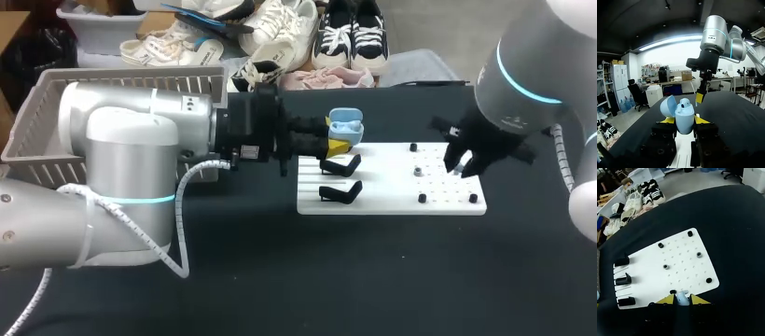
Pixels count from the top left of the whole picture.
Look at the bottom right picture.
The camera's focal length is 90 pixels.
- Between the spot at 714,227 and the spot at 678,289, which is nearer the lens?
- The spot at 678,289
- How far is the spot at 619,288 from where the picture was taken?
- 23.2 cm
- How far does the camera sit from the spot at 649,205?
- 69.6 cm
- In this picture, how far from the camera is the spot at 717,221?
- 24.3 cm
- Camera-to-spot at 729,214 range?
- 24.4 cm
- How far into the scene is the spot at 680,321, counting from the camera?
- 17.2 cm
